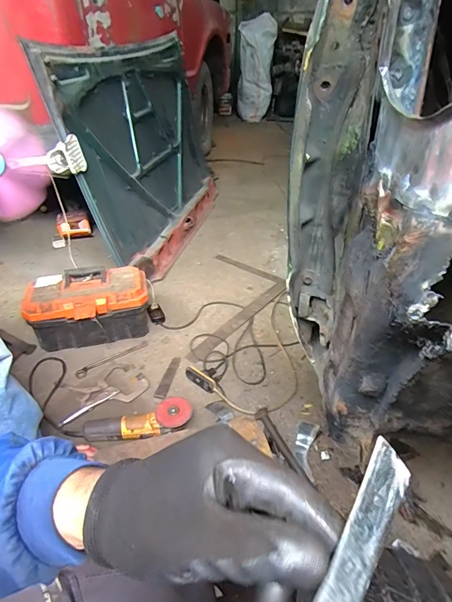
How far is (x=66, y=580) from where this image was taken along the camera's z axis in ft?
1.586

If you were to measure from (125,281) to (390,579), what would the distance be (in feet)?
3.673

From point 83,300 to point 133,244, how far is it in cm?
45.8

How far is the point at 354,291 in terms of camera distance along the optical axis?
0.345 meters

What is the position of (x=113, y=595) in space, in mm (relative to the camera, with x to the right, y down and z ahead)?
(-146, 382, 489)

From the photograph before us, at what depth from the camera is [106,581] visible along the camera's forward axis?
499 millimetres

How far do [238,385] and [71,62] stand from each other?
1206 millimetres

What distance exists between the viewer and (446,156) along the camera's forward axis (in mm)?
218

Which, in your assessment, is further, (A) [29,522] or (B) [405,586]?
(B) [405,586]

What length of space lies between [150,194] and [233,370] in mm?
939

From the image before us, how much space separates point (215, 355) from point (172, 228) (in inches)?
32.31

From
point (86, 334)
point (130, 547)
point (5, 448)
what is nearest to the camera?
point (130, 547)

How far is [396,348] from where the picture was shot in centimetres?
32.4

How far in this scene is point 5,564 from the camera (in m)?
0.247

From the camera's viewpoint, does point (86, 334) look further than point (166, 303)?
No

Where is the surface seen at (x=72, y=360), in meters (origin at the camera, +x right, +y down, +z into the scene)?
(-0.541, 0.211, 1.332)

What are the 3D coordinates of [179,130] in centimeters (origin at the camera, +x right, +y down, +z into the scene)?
(-26.0, -95.3, 210.4)

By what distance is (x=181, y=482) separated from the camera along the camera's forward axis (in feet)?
0.703

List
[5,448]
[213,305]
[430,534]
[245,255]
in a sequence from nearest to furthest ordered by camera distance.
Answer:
[5,448] → [430,534] → [213,305] → [245,255]

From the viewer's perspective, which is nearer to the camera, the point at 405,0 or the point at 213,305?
the point at 405,0

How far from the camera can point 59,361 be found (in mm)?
1282

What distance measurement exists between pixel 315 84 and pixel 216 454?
1.359ft

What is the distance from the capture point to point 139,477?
229 millimetres
